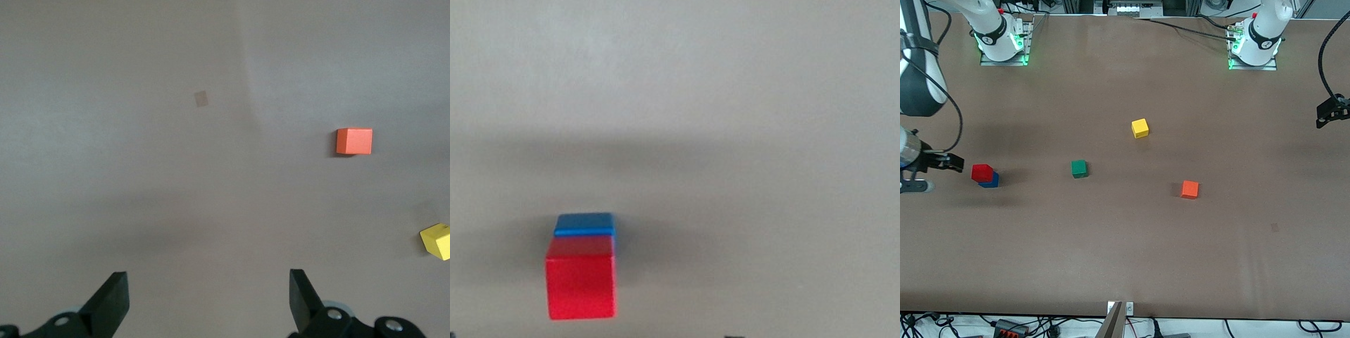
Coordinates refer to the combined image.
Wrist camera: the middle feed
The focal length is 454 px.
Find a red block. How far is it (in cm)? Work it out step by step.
Position in the image: (581, 285)
Endpoints: (578, 236), (582, 318)
Size in pixels = sqrt((582 - 578)**2 + (318 - 236)**2) = 82 px
Real size ~ 6.2 cm
Distance = focal length * real size / size in pixels = 454 * 6.2 / 82 = 34.3 cm
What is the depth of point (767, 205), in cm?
42.1
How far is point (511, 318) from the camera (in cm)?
43.0
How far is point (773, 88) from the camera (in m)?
0.400
